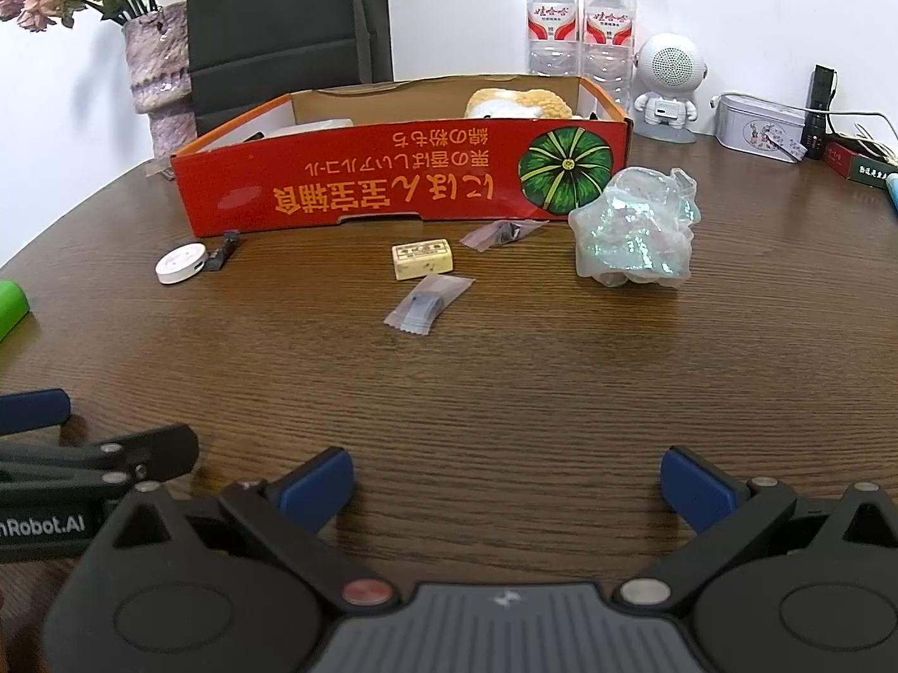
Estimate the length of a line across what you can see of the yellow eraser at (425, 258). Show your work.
Real size ≈ 3.3 cm
Endpoints: (393, 264), (452, 254)
Size in pixels = sqrt((452 - 393)^2 + (264 - 254)^2) = 60 px
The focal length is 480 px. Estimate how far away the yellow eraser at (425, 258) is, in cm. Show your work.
Distance from the camera = focal length * real size / size in pixels = 480 * 3.3 / 60 = 26.4 cm
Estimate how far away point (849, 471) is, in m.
0.149
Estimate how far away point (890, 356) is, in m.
0.204
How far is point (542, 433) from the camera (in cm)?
17.5
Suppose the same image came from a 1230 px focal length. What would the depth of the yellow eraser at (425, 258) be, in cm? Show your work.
Distance from the camera = focal length * real size / size in pixels = 1230 * 3.3 / 60 = 67.7 cm
